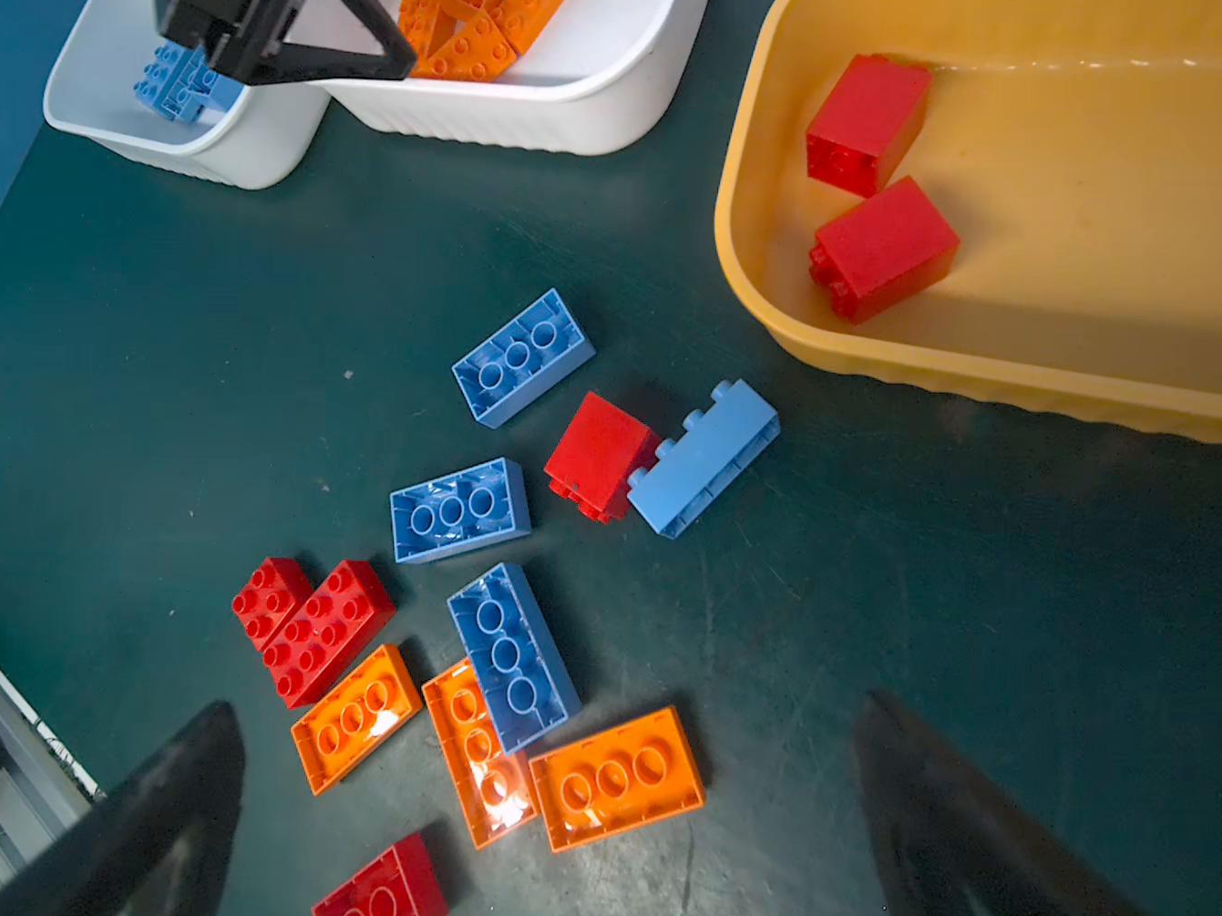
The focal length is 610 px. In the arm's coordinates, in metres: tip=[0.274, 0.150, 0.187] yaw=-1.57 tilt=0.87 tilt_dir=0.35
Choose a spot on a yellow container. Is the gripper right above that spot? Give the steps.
Yellow container: at (1167, 210)
Where the gripper would land: (694, 682)
Gap right in the image ≈ 0.189 m
Gap up in the image ≈ 0.158 m
Image right, in the arm's axes = (cos(yaw), sin(yaw)) = (cos(-1.57), sin(-1.57)) = (0.001, -1.000)
Image up, in the arm's axes = (-sin(yaw), cos(yaw)) = (1.000, 0.001)
Move = gap right · image right + gap up · image up = 0.189 · (0.001, -1.000) + 0.158 · (1.000, 0.001) = (0.158, -0.189) m
New position = tip + move = (0.274, 0.150) + (0.158, -0.189) = (0.432, -0.039) m
Distance to move = √(0.158² + (-0.189)²) = 0.246 m
Lined up (within 0.02 m)? 0.246 ≥ 0.02, so no
